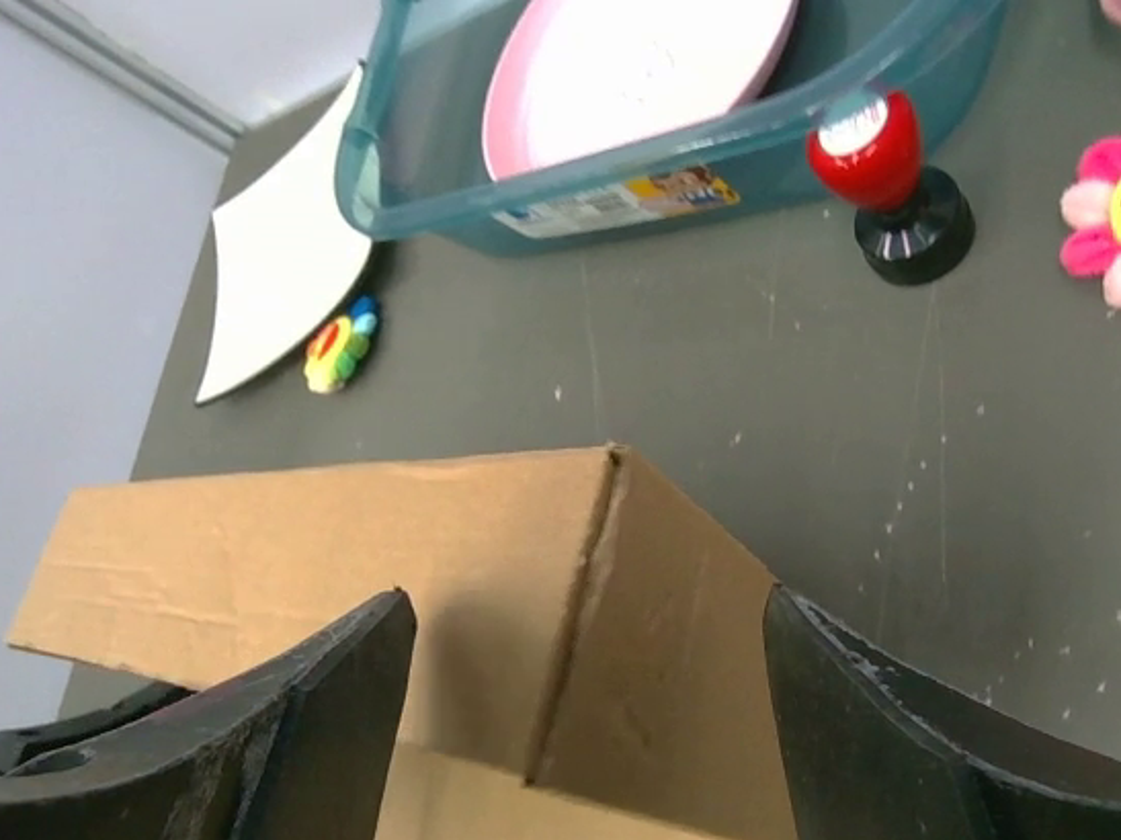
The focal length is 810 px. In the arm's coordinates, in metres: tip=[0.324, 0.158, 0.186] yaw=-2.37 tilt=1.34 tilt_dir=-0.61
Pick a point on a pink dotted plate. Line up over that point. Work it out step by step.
Pink dotted plate: pixel (597, 76)
Going straight down, the gripper lands at: (588, 607)
Gap right in the picture ≈ -0.109 m
Gap up in the picture ≈ 0.357 m
Picture right, in the arm's axes = (cos(yaw), sin(yaw)) = (cos(-2.37), sin(-2.37)) = (-0.717, -0.697)
Picture up, in the arm's axes = (-sin(yaw), cos(yaw)) = (0.697, -0.717)
Move = gap right · picture right + gap up · picture up = -0.109 · (-0.717, -0.697) + 0.357 · (0.697, -0.717) = (0.327, -0.180) m
Goal = tip + move = (0.324, 0.158) + (0.327, -0.180) = (0.651, -0.022) m
Length of the move = √(0.327² + (-0.180)²) = 0.373 m
Lined up to begin with (within 0.02 m)? 0.373 ≥ 0.02, so no
